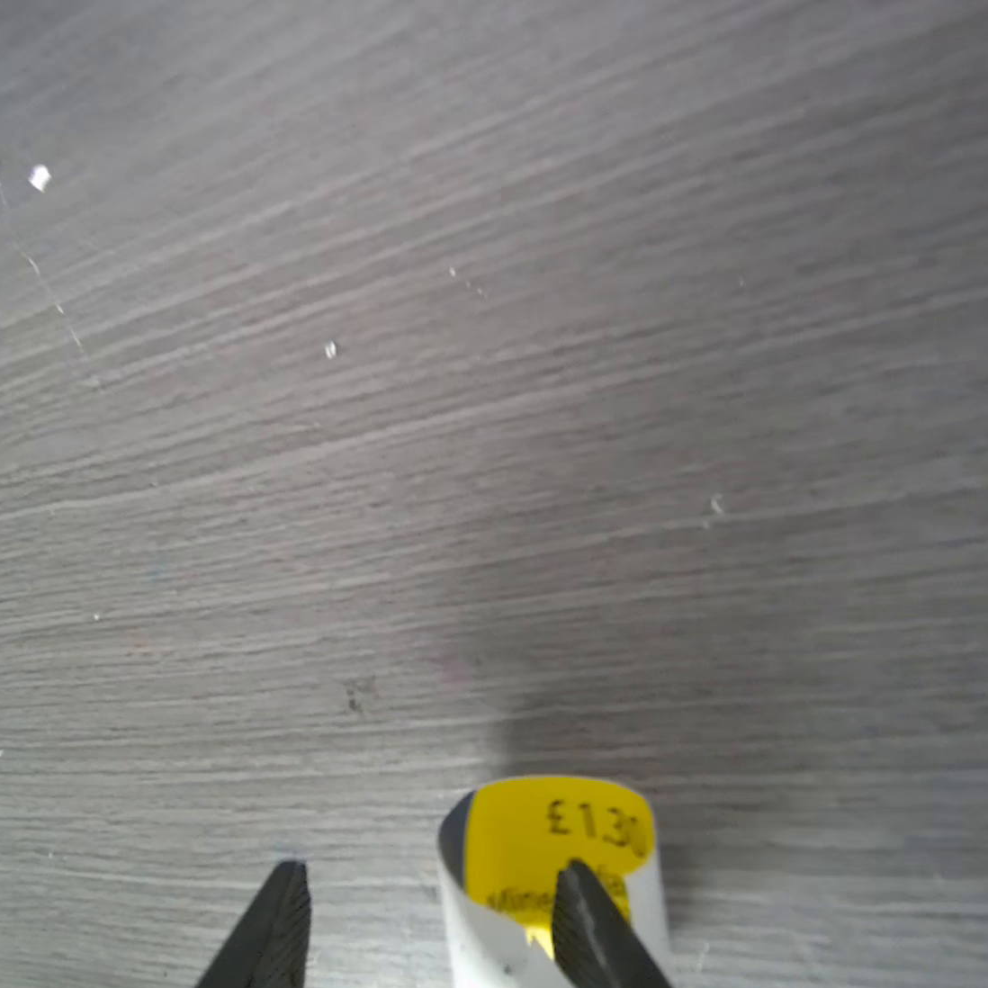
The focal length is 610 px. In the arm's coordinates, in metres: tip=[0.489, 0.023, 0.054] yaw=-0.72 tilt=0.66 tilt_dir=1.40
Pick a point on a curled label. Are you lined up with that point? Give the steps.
Curled label: pixel (542, 822)
Where the gripper would land if lowered vertically: (444, 889)
Offset right in the image ≈ 0.014 m
Offset up in the image ≈ 0.008 m
Image right, in the arm's axes = (cos(yaw), sin(yaw)) = (cos(-0.72), sin(-0.72)) = (0.752, -0.659)
Image up, in the arm's axes = (-sin(yaw), cos(yaw)) = (0.659, 0.752)
Move = offset right × image right + offset up × image up = 0.014 × (0.752, -0.659) + 0.008 × (0.659, 0.752) = (0.016, -0.003) m
Target = tip + move = (0.489, 0.023) + (0.016, -0.003) = (0.505, 0.020) m
Length of the move = √(0.016² + (-0.003)²) = 0.016 m
Lined up (within 0.02 m)? 0.016 < 0.02, so yes
